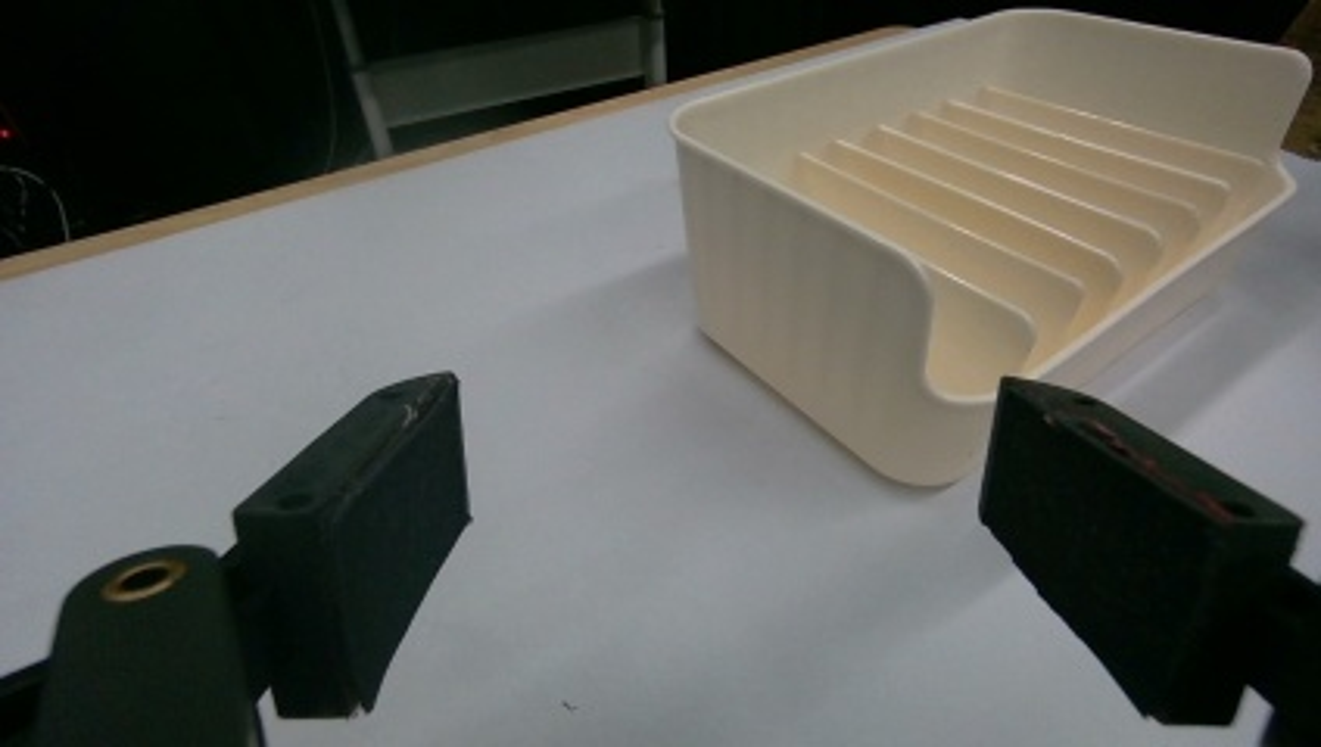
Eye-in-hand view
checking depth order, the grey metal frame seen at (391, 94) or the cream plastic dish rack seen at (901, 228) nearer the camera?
cream plastic dish rack
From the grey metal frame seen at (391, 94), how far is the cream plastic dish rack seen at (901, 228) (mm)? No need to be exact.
1550
